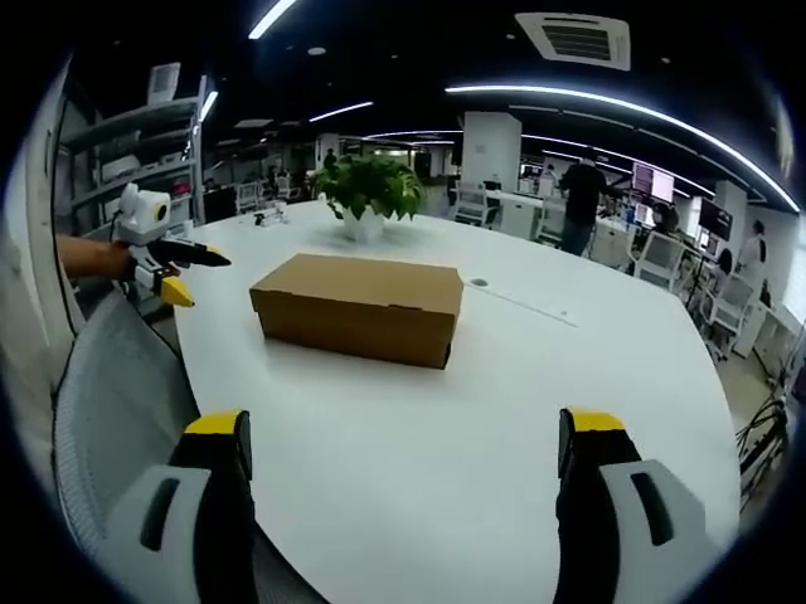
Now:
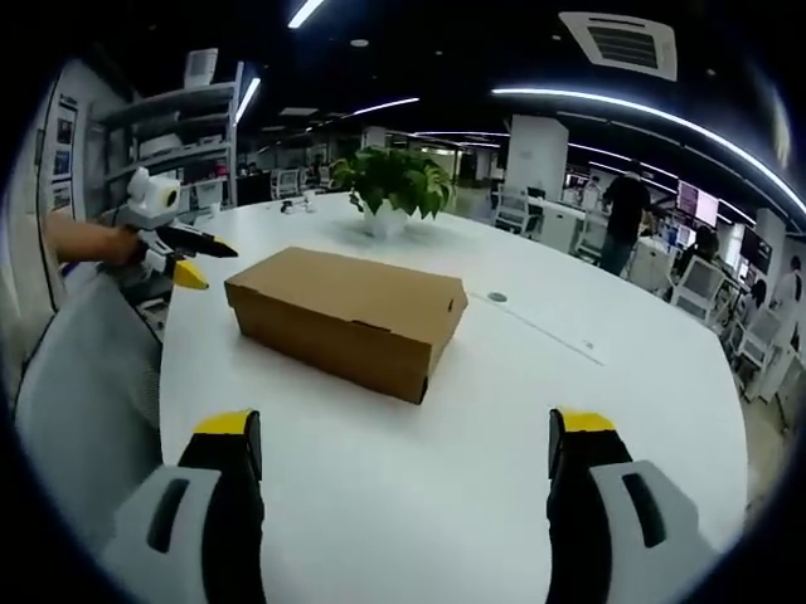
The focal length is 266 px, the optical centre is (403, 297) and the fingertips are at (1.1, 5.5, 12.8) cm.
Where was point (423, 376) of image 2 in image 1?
[447, 344]
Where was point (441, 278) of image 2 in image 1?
[440, 269]
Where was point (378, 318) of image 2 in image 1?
[406, 301]
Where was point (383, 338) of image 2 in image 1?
[415, 316]
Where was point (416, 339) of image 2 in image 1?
[443, 312]
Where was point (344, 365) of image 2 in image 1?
[375, 346]
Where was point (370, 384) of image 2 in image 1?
[397, 358]
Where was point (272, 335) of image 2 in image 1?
[297, 331]
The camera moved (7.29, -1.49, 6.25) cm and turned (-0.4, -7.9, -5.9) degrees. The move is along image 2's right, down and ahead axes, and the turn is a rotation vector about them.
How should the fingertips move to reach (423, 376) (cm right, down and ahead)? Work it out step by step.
Match in image 1: (447, 344)
Lens distortion: small
With the camera's turn undone = (447, 344) rotated by (0.4, 7.9, 5.9) degrees = (480, 350)
Shift in x = 480 - 423 = 57 px
Pixels from centre = 480 - 403 = 77 px
Depth = (focal length * move right - pixels from centre * move ahead) / shift = (266 * 7.29 - 77 * 6.25) / 57 = (1939.14 - 481.25) / 57 = 1457.89 / 57 = 25.6 cm
Right of the camera: about 2.0 cm
Down from the camera: about 7.9 cm
From the fingertips = (right, down, depth) - fingertips = (2.0, 7.9, 25.6) - (1.1, 5.5, 12.8) = (0.9, 2.4, 12.8) cm
Is that point where the fingertips would close? no
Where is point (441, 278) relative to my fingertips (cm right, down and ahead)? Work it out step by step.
Match in image 1: (440, 269)
Lens distortion: small
With the camera's turn undone = (440, 269) rotated by (0.4, 7.9, 5.9) degrees = (481, 272)
Shift in x = 481 - 441 = 40 px
Pixels from centre = 481 - 403 = 78 px
Depth = (focal length * move right - pixels from centre * move ahead) / shift = (266 * 7.29 - 78 * 6.25) / 40 = (1939.14 - 487.5) / 40 = 1451.64 / 40 = 36.3 cm
Right of the camera = (x - centre x) * depth / focal length = (441 - 403) * 36.3 / 266 = 5.2 cm
Down from the camera = (y - centre y) * depth / focal length = (278 - 297) * 36.3 / 266 = -2.6 cm
From the fingertips = (right, down, depth) - fingertips = (5.2, -2.6, 36.3) - (1.1, 5.5, 12.8) = (4.1, -8.1, 23.5) cm
Is that point where the fingertips would close? no
